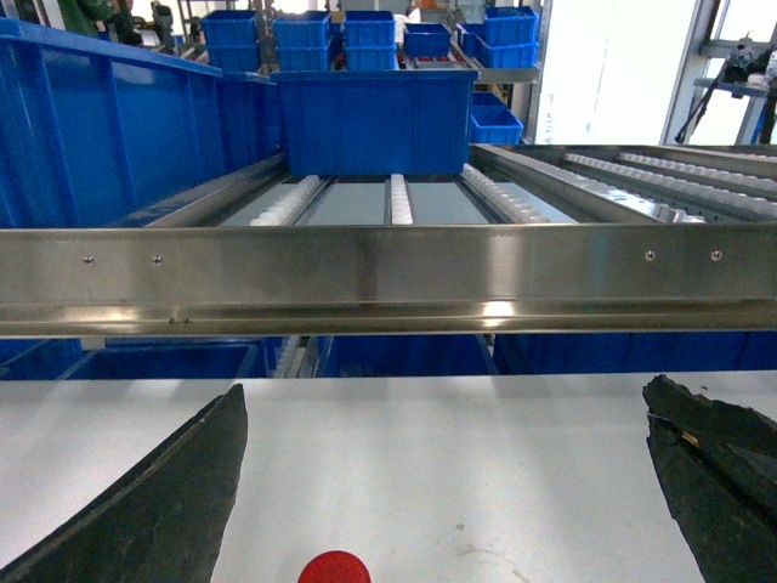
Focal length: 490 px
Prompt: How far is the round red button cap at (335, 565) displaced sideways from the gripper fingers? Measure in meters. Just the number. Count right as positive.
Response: -0.043

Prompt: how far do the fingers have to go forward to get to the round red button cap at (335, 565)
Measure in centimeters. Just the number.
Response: 8.2

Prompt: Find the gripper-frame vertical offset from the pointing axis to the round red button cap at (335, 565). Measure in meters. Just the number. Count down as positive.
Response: 0.189

